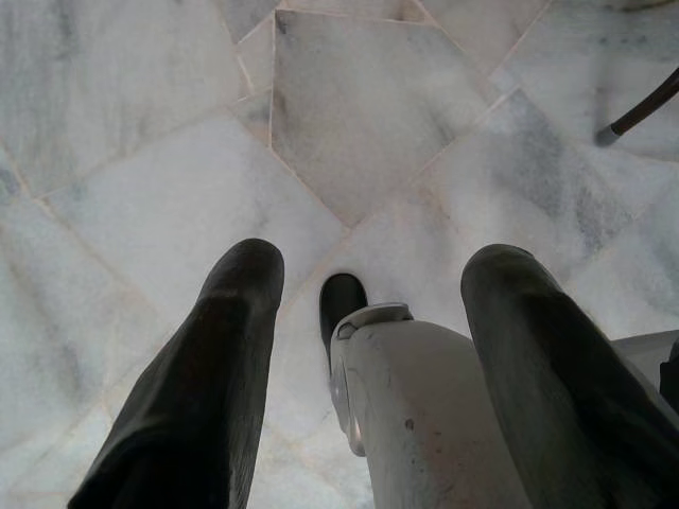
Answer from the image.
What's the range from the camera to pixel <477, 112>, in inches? Close to 25.9 in.
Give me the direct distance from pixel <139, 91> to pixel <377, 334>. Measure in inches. Looks like 23.8 in.
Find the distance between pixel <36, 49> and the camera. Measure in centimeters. 64.4 cm or so.
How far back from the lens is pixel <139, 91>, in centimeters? About 64.4 cm from the camera.
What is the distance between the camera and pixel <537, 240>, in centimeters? Close to 65.9 cm.
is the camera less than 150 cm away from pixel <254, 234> yes
